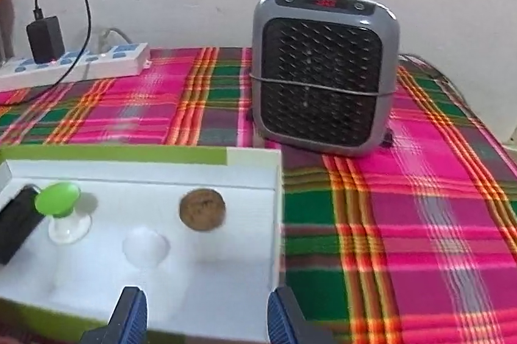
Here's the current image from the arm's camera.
Query: If the grey heater tows the white bulb behind it, which way is the pair heading in the image, right or left?
A: right
B: left
Result: A
Query: Were the wrist camera rolled upside down about its lens axis, would the black charger show up to the left or right of the walnut?
A: right
B: left
Result: A
Query: A robot reported the black charger as the more distant object compared with the walnut. Was that report accurate?
A: yes
B: no
Result: A
Query: If the camera pans steadily, which direction, right or left, makes the white bulb drop out of view soonest?
A: left
B: right
Result: B
Query: If this image were rotated 180 degrees, on which side of the walnut would the black charger be, right or left?
A: right
B: left
Result: A
Query: Would the walnut need a longer hook than the black charger to pull it in to the camera?
A: yes
B: no
Result: B
